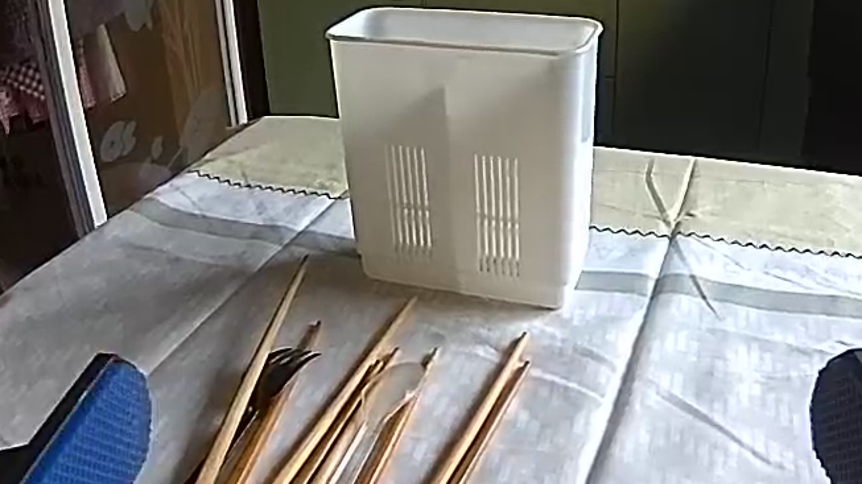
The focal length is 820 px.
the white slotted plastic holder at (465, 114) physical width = 140 millimeters
